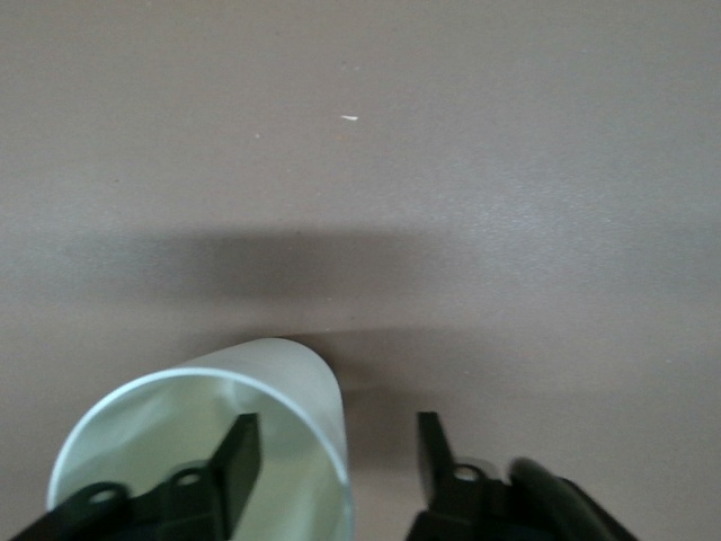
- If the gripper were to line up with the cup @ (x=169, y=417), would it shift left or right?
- Left.
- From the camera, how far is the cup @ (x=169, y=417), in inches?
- 6.2 inches.
